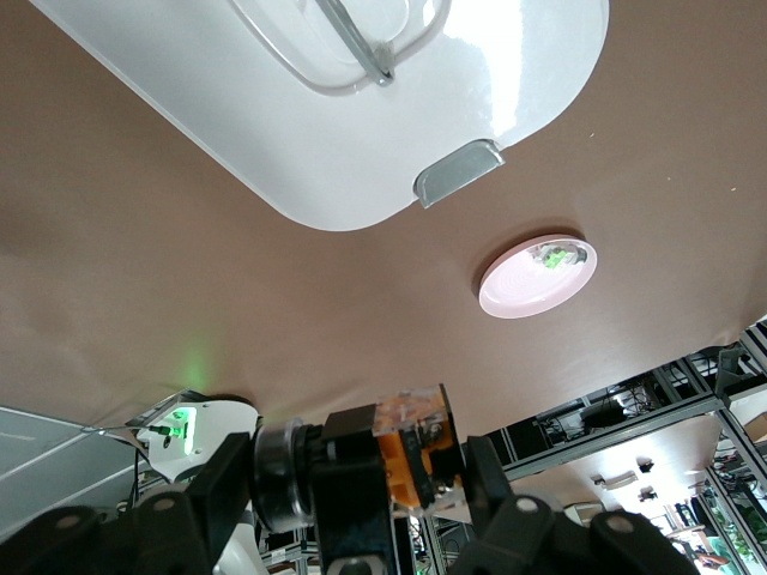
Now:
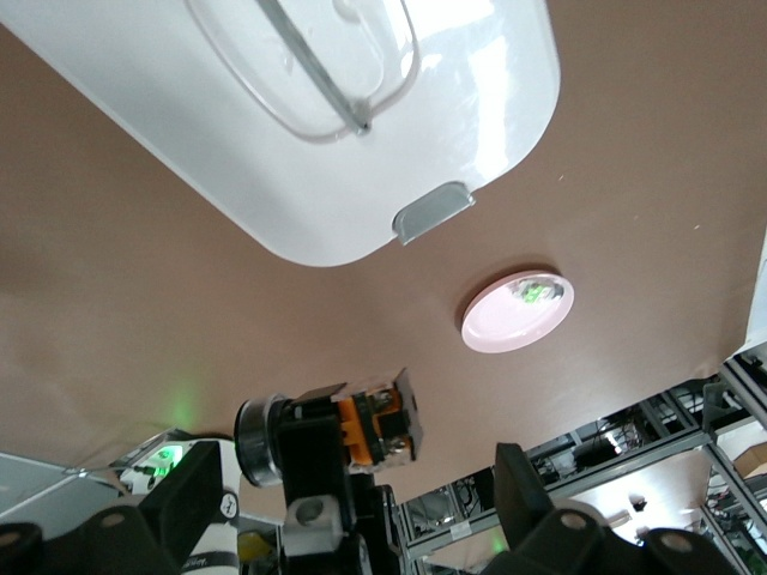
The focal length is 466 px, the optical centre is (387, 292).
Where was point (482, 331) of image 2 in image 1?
[500, 296]
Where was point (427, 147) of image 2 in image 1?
[454, 101]
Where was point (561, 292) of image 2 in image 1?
[584, 258]
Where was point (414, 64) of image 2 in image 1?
[444, 3]
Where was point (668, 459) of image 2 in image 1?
[678, 424]
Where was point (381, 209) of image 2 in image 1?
[402, 169]
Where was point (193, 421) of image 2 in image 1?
[207, 383]
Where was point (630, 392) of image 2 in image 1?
[647, 358]
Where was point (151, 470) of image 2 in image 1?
[166, 429]
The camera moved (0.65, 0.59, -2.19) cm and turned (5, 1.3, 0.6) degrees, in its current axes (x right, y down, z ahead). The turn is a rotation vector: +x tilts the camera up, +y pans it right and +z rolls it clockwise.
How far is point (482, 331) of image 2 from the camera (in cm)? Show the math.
In image 1: (500, 296)
Lens distortion: small
With the camera's turn undone = (500, 296) rotated by (-5, -1.3, -0.6) degrees = (490, 336)
Parallax in x = 490 − 482 = 8 px, too small to triangulate
Estimated depth ≈ 75.6 cm
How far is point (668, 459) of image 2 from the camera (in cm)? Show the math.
In image 1: (678, 424)
Lens distortion: small
With the camera's turn undone = (678, 424) rotated by (-5, -1.3, -0.6) degrees = (673, 464)
Parallax in x = 673 − 668 = 5 px, too small to triangulate
Estimated depth ≈ 170.9 cm
